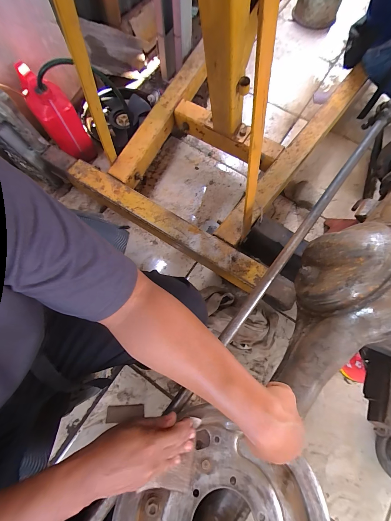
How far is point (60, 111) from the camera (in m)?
0.743
